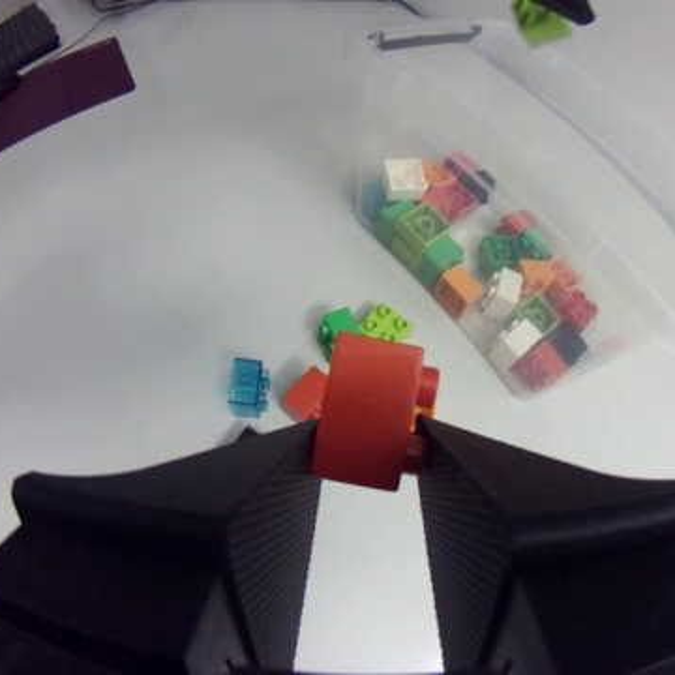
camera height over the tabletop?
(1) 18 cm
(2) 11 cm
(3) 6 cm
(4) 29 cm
(4)
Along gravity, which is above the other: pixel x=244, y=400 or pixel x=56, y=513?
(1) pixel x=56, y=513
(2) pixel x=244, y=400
(1)
